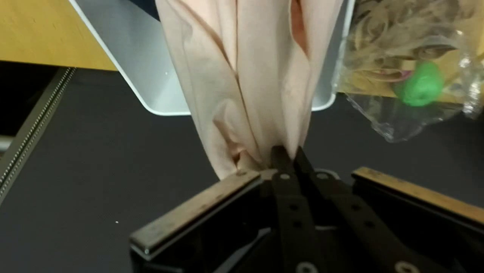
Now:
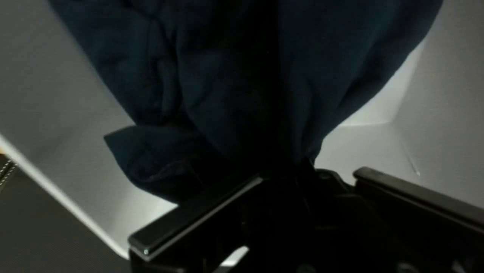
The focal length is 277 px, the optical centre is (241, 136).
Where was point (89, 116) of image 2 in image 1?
[127, 23]
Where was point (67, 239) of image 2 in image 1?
[115, 117]
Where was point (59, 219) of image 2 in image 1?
[108, 106]
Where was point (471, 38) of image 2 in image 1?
out of view
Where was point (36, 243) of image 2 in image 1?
[96, 119]
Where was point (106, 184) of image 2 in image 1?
[139, 65]
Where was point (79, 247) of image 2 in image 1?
[123, 121]
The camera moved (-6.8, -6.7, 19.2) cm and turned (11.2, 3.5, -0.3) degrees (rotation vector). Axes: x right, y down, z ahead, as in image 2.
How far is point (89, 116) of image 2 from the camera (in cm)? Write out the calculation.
Match in image 1: (127, 23)
Lens distortion: small
With the camera's turn undone = (127, 23) rotated by (-11.2, -3.5, 0.3) degrees = (114, 80)
Disparity in y = 80 - 116 = -36 px
Pixels from centre = 80 - 136 = -56 px
Depth = (focal length * move down - pixels from centre * move ahead) / disparity = (277 * (-6.7) - (-56) * 19.2) / (-36) = (-1855.9 - (-1075.2)) / (-36) = -780.7 / (-36) = 21.7 cm
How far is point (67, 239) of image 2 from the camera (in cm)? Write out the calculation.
Match in image 1: (115, 117)
Lens distortion: small
With the camera's turn undone = (115, 117) rotated by (-11.2, -3.5, 0.3) degrees = (93, 171)
Disparity in y = 171 - 239 = -68 px
Pixels from centre = 171 - 136 = 35 px
Depth = (focal length * move down - pixels from centre * move ahead) / disparity = (277 * (-6.7) - 35 * 19.2) / (-68) = (-1855.9 - 672) / (-68) = -2527.9 / (-68) = 37.2 cm
